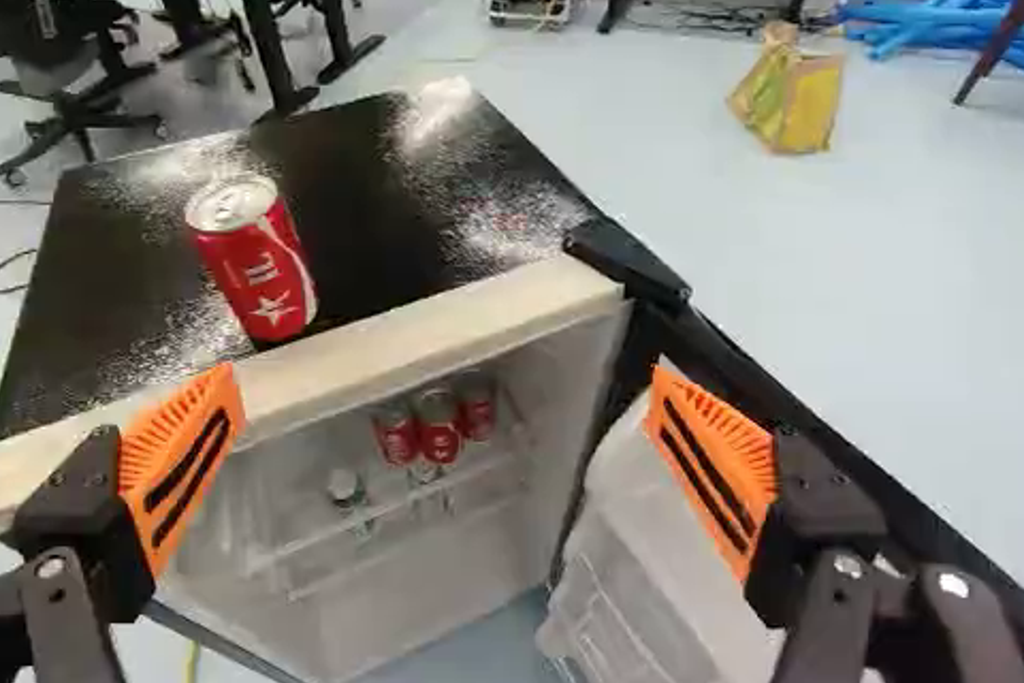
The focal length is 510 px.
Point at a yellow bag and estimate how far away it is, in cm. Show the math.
Pixel: (788, 99)
Opposite edges: (747, 77), (835, 114)
Apparent size = √((835 − 747)² + (114 − 77)²) = 95 px
True size ≈ 35.9 cm
Depth = focal length × true size / apparent size = 510 × 35.9 / 95 = 192.7 cm
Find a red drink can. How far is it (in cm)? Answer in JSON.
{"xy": [474, 385], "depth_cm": 65.9}
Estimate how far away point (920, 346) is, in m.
1.261
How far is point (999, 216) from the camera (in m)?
1.575
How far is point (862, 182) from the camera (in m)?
1.735
